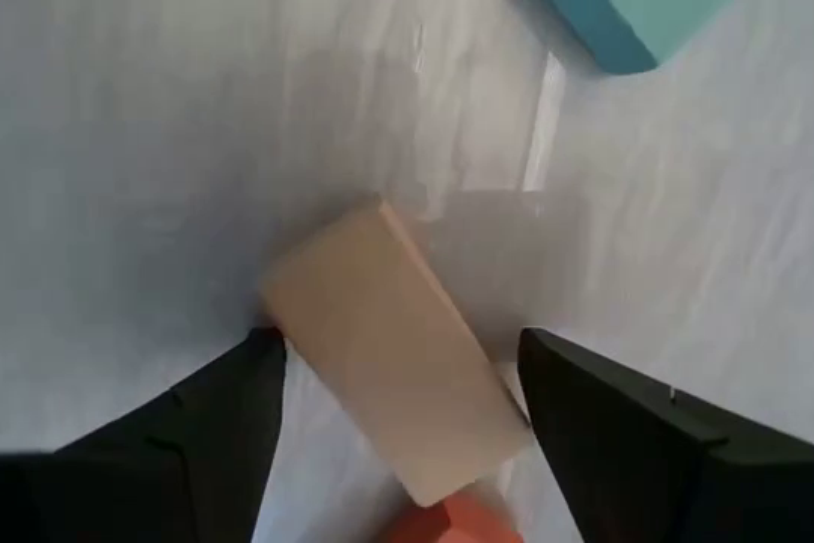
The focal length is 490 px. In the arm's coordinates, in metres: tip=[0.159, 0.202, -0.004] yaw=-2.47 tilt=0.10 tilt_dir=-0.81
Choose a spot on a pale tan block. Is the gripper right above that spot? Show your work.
Pale tan block: at (391, 362)
Spot straight below the gripper: (404, 354)
Gap right in the picture ≈ -0.004 m
Gap up in the picture ≈ 0.002 m
Picture right, in the arm's axes = (cos(yaw), sin(yaw)) = (cos(-2.47), sin(-2.47)) = (-0.783, -0.622)
Picture up, in the arm's axes = (-sin(yaw), cos(yaw)) = (0.622, -0.783)
Move = gap right × picture right + gap up × picture up = -0.004 × (-0.783, -0.622) + 0.002 × (0.622, -0.783) = (0.004, 0.001) m
New position = tip + move = (0.159, 0.202) + (0.004, 0.001) = (0.163, 0.203) m
Length of the move = √(0.004² + 0.001²) = 0.004 m
Lined up (within 0.02 m)? 0.004 < 0.02, so yes
